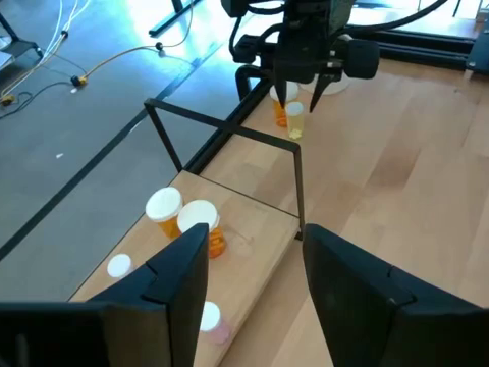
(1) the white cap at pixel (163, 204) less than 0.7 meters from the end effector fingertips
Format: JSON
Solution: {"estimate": true}
